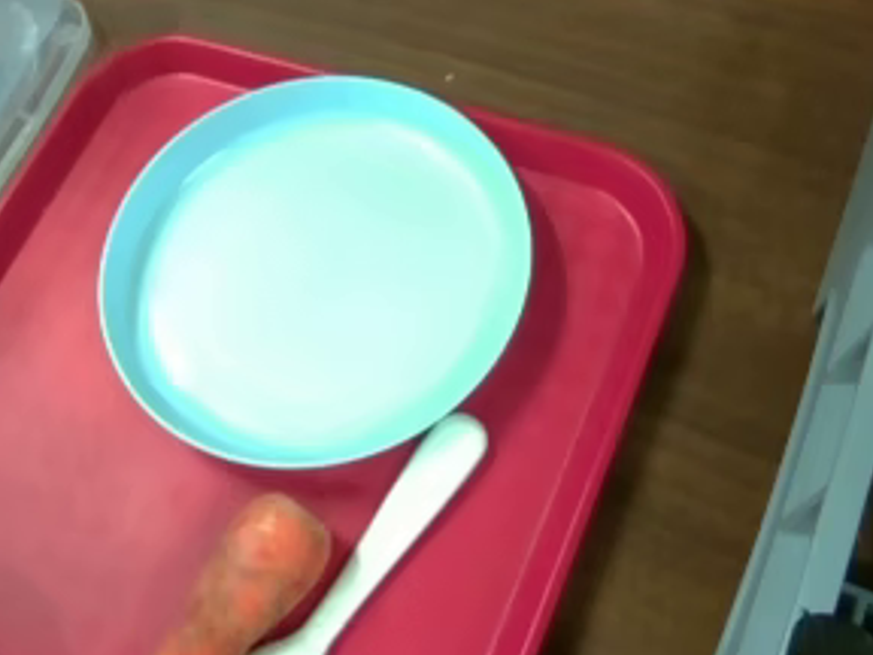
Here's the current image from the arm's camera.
Input: Would the plate near (319, 235) go between two walls 8 cm apart?
Output: No
Input: Distance of the red tray near (10, 510) relative to the carrot near (259, 574)? [centimeters]
Output: Roughly 13.0 cm
Input: Which one is less deep in the scene, the carrot or the red tray?
Output: The carrot
Input: depth of the plate near (319, 235)
[centimeters]
Output: Roughly 43.5 cm
